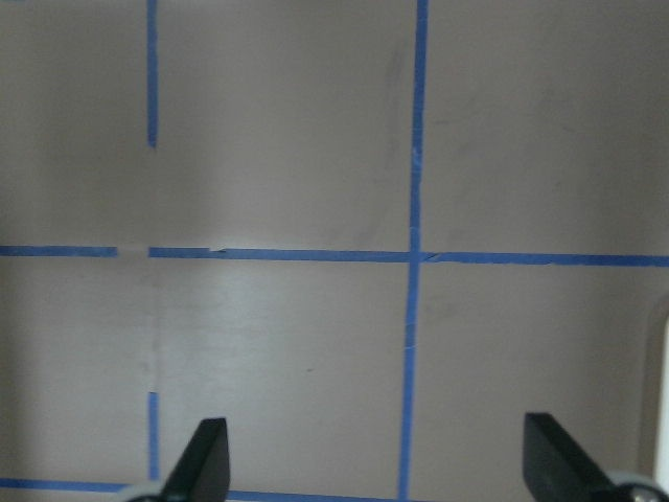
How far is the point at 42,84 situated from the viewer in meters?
0.453

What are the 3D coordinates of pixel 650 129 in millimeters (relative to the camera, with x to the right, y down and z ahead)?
(272, -106, 419)

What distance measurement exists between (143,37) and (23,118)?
140mm

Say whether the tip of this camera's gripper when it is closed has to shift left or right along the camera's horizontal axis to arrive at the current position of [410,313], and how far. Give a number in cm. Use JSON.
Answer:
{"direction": "right", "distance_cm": 5.6}

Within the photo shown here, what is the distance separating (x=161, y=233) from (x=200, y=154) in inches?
3.29

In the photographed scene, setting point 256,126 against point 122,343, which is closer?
point 256,126

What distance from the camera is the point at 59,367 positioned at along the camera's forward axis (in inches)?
18.84

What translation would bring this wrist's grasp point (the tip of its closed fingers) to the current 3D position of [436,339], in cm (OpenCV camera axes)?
(8.1, 2.4, 29.0)

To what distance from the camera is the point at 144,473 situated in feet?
1.584

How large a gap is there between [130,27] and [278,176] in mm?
192

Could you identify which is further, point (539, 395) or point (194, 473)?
point (539, 395)

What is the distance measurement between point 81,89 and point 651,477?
0.641m

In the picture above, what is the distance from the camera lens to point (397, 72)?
1.412 ft

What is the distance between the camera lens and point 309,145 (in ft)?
1.449

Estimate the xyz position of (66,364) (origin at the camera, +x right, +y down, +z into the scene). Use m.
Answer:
(-0.266, 0.112, 0.478)

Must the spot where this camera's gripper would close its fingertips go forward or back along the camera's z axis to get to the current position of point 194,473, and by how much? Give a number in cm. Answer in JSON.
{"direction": "back", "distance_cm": 4.5}

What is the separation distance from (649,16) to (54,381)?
642 millimetres

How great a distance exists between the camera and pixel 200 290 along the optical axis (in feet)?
1.514

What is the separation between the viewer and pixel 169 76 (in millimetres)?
445

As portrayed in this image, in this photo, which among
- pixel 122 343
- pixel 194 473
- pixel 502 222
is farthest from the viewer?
pixel 122 343

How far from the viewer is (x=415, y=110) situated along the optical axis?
432 mm

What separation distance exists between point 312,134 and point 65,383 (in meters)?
0.344

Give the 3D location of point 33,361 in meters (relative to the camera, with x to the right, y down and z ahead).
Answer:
(-0.300, 0.109, 0.480)

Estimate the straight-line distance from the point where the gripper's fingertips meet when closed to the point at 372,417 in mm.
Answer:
318

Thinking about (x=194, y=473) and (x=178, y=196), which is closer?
(x=194, y=473)

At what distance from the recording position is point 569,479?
115 mm

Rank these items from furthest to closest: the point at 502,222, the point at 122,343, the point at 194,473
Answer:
the point at 122,343
the point at 502,222
the point at 194,473
